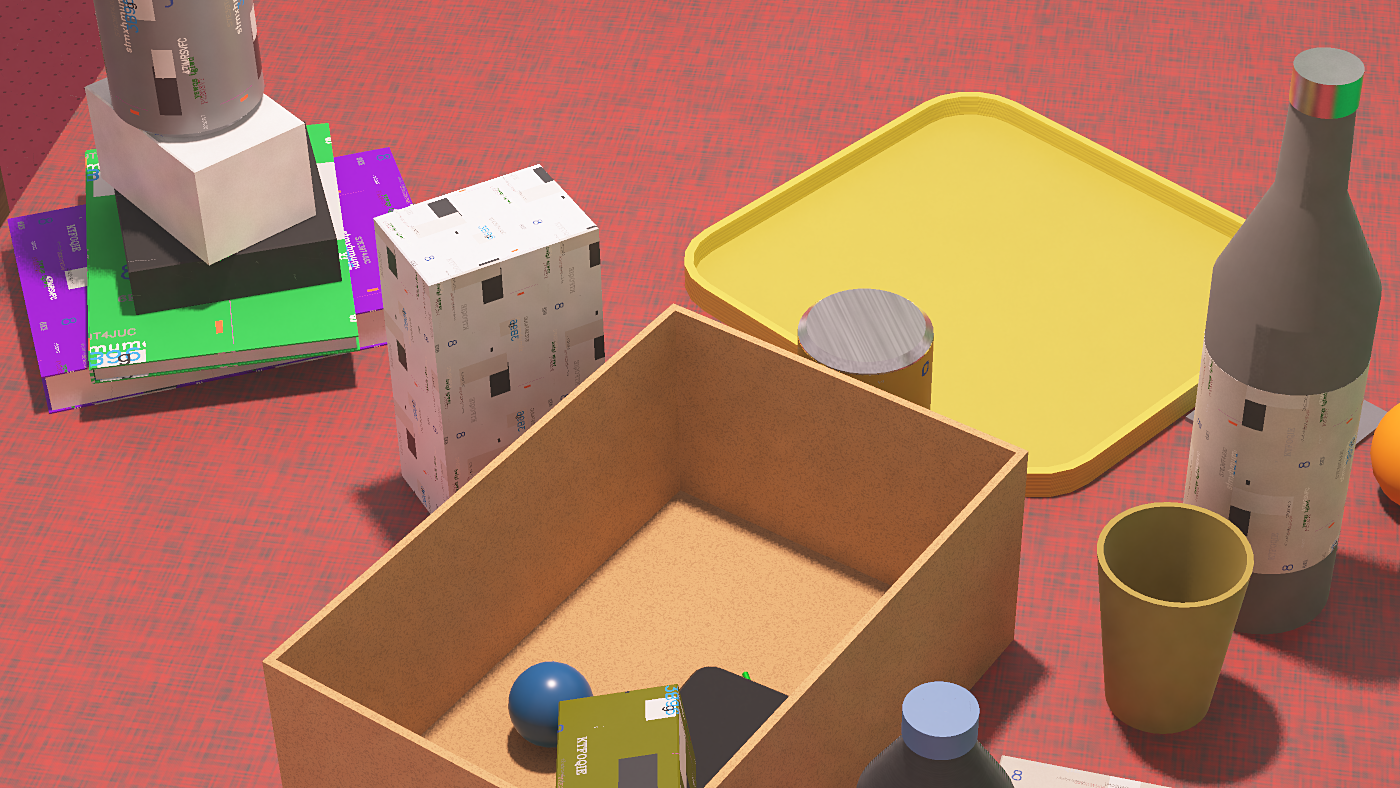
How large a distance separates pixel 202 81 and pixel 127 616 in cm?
28.3

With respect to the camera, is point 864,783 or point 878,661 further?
point 878,661

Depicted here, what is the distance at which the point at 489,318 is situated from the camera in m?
1.331

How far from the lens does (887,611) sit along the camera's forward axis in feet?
3.934

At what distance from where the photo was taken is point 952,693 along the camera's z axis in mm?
1088

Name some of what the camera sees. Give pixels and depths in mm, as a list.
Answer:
- box [210,175]: 1452 mm
- cup [1160,637]: 1248 mm

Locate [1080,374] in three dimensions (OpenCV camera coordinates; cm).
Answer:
(20.6, -1.1, 150.0)

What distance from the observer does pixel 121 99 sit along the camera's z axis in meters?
1.460

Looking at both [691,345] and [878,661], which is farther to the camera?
[691,345]

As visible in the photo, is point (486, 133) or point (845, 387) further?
point (486, 133)

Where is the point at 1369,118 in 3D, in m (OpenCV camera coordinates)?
(0.408, -0.168, 1.692)

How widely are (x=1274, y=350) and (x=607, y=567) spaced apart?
0.353 metres

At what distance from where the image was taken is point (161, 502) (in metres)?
1.436

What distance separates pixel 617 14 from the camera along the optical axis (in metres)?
1.799

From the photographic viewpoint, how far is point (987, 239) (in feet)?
5.239

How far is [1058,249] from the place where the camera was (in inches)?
62.53

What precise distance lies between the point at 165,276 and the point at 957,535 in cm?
49.0

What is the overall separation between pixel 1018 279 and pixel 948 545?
36.8 centimetres
